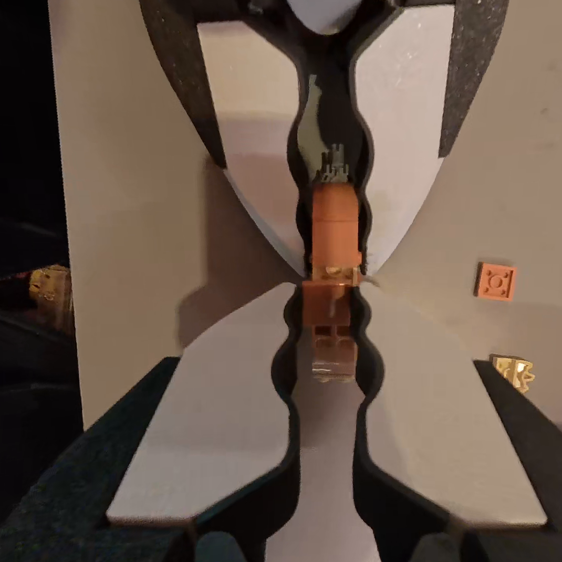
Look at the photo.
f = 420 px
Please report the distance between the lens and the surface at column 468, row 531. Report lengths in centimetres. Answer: Close to 5.6 centimetres.
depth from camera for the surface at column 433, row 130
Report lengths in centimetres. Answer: 13.0 centimetres.
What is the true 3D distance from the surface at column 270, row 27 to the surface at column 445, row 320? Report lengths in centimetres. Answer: It's about 13.8 centimetres.
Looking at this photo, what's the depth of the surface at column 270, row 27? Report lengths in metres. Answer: That's 0.128 metres.
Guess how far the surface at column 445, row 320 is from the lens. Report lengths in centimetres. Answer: It's roughly 19.4 centimetres from the lens.
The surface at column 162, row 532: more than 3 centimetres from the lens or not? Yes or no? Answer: Yes
